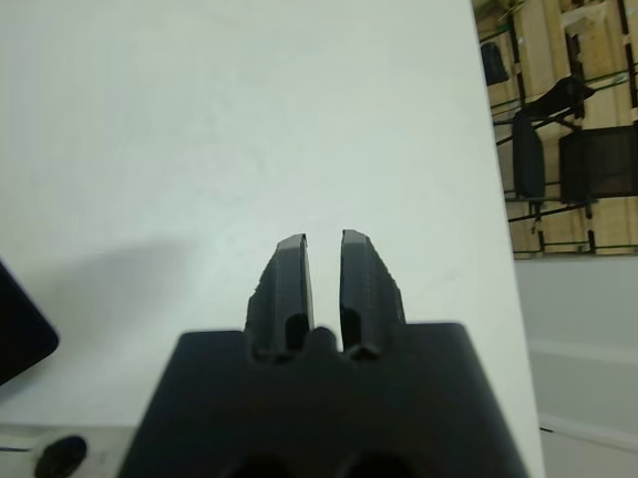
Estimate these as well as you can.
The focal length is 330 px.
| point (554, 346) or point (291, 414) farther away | point (554, 346) |
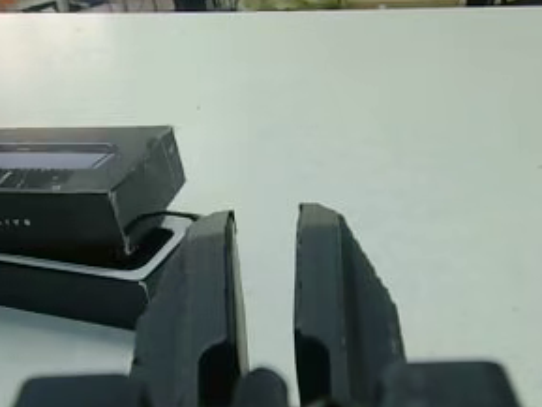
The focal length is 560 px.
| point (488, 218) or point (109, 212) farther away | point (488, 218) |
